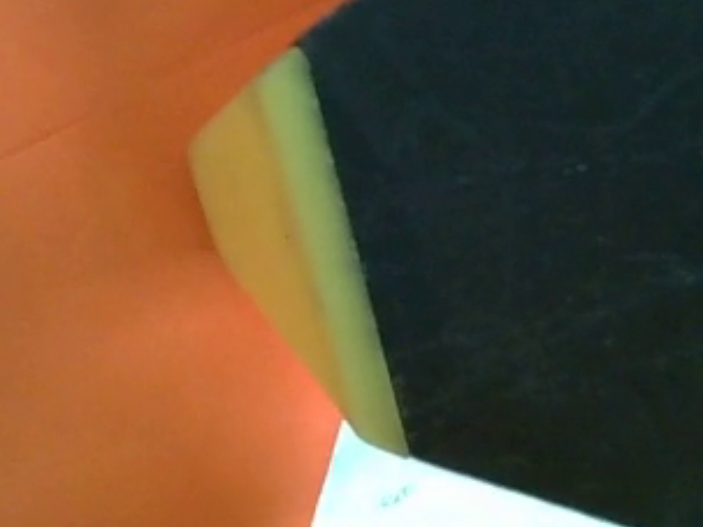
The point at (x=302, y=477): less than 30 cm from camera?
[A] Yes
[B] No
[A]
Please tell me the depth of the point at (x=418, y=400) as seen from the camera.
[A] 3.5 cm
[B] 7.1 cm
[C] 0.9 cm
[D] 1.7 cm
[B]
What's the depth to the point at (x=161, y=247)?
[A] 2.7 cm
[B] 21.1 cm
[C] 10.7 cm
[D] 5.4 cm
[C]
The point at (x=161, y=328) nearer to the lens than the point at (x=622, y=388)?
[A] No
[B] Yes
[A]
